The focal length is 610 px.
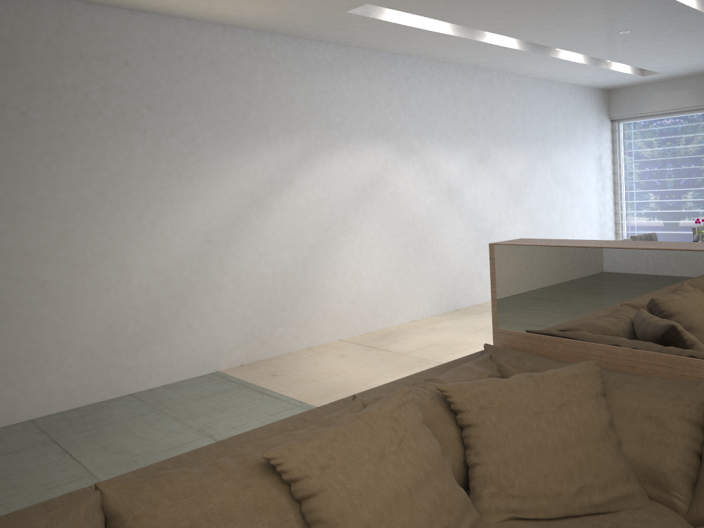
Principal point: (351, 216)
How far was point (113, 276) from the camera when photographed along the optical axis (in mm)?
3888

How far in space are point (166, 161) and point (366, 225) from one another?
1915mm

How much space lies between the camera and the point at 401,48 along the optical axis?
5.42 m

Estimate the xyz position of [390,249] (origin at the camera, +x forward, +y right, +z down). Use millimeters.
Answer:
(5563, 349, 309)

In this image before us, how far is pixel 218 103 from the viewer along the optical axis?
14.5ft

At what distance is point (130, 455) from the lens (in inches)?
117

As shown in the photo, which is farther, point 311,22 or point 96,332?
point 311,22

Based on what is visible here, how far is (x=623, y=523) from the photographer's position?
145cm

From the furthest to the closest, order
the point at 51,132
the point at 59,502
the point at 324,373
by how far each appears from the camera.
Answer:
the point at 324,373
the point at 51,132
the point at 59,502

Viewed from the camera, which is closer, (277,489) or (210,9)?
(277,489)

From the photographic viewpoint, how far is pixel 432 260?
596 cm

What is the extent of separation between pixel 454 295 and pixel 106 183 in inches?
142

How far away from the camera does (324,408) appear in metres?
1.70

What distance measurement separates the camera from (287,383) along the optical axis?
401cm

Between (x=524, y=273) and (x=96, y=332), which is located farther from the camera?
(x=96, y=332)

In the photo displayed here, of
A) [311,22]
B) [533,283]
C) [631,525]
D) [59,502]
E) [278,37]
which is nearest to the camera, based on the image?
[59,502]

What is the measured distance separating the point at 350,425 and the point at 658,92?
796 centimetres

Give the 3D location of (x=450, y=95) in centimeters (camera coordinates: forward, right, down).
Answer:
(616, 100, -122)

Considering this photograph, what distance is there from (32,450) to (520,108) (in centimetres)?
581

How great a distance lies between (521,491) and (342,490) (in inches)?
19.8

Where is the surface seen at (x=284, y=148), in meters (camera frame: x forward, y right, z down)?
(4.78, -0.53, -0.54)

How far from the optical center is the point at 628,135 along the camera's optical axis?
27.7ft

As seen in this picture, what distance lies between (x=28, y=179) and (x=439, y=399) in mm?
2931
